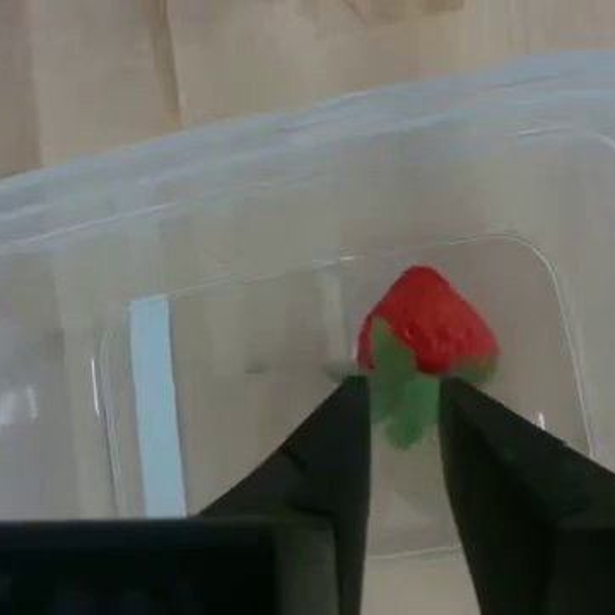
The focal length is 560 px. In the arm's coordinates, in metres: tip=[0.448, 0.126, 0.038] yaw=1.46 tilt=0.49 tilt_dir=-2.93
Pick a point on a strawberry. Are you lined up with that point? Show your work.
Strawberry: at (426, 333)
Going straight down, the gripper lands at: (423, 396)
Gap right in the image ≈ 0.001 m
Gap up in the image ≈ 0.013 m
Image right, in the arm's axes = (cos(yaw), sin(yaw)) = (cos(1.46), sin(1.46)) = (0.111, 0.994)
Image up, in the arm's axes = (-sin(yaw), cos(yaw)) = (-0.994, 0.111)
Move = gap right * image right + gap up * image up = 0.001 * (0.111, 0.994) + 0.013 * (-0.994, 0.111) = (-0.013, 0.002) m
New position = tip + move = (0.448, 0.126) + (-0.013, 0.002) = (0.435, 0.128) m
Length of the move = sqrt((-0.013)^2 + 0.002^2) = 0.013 m
Lined up (within 0.02 m)? 0.013 < 0.02, so yes
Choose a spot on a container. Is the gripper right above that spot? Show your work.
Container: at (115, 301)
Going straight down, the gripper lands at: (423, 396)
Gap right in the image ≈ -0.092 m
Gap up in the image ≈ 0.025 m
Image right, in the arm's axes = (cos(yaw), sin(yaw)) = (cos(1.46), sin(1.46)) = (0.111, 0.994)
Image up, in the arm's axes = (-sin(yaw), cos(yaw)) = (-0.994, 0.111)
Move = gap right * image right + gap up * image up = -0.092 * (0.111, 0.994) + 0.025 * (-0.994, 0.111) = (-0.035, -0.089) m
New position = tip + move = (0.448, 0.126) + (-0.035, -0.089) = (0.413, 0.037) m
Length of the move = sqrt((-0.035)^2 + (-0.089)^2) = 0.096 m
Lined up (within 0.02 m)? 0.096 >= 0.02, so no
